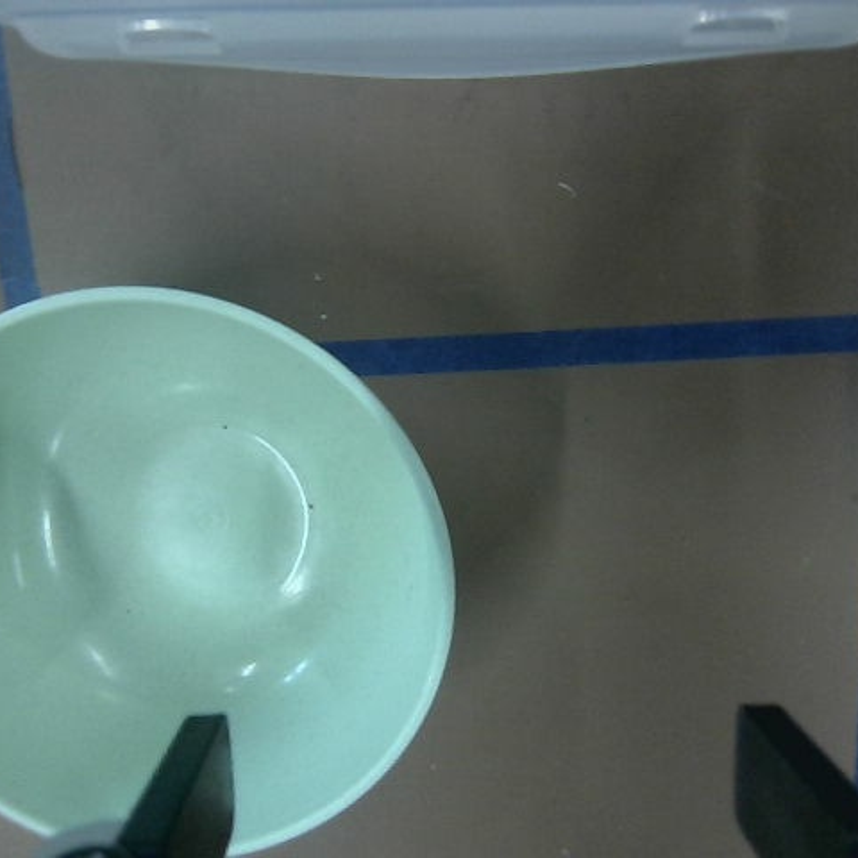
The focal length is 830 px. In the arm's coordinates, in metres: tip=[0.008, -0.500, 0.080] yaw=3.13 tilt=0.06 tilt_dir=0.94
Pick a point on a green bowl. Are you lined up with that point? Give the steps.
Green bowl: pixel (136, 513)
Going straight down, the gripper lands at: (470, 594)
Error right in the image ≈ -0.092 m
Error up in the image ≈ 0.026 m
Image right, in the arm's axes = (cos(yaw), sin(yaw)) = (cos(3.13), sin(3.13)) = (-1.000, 0.012)
Image up, in the arm's axes = (-sin(yaw), cos(yaw)) = (-0.012, -1.000)
Move = error right × image right + error up × image up = -0.092 × (-1.000, 0.012) + 0.026 × (-0.012, -1.000) = (0.092, -0.027) m
Target = tip + move = (0.008, -0.500) + (0.092, -0.027) = (0.100, -0.527) m
Length of the move = √(0.092² + (-0.027)²) = 0.096 m
Lined up (within 0.02 m)? 0.096 ≥ 0.02, so no
